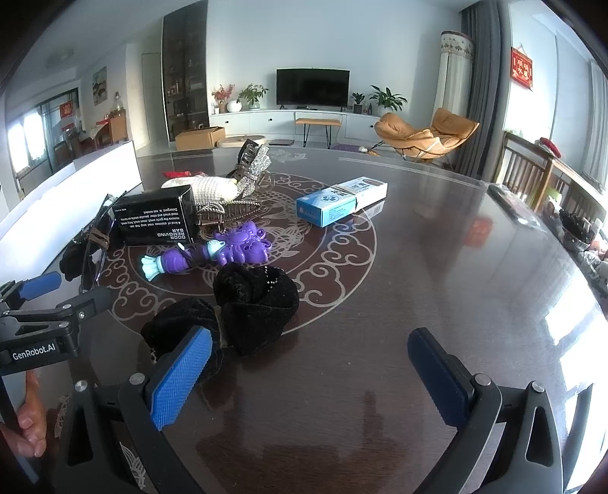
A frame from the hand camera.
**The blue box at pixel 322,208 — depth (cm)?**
The camera is 25.6cm from the blue box at pixel 322,208.

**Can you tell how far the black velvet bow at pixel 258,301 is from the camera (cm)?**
Maybe 15.8cm.

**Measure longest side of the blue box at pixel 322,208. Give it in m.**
Maybe 0.078m.

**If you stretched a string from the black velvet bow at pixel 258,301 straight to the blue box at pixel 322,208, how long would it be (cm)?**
Straight line: 13.9cm.

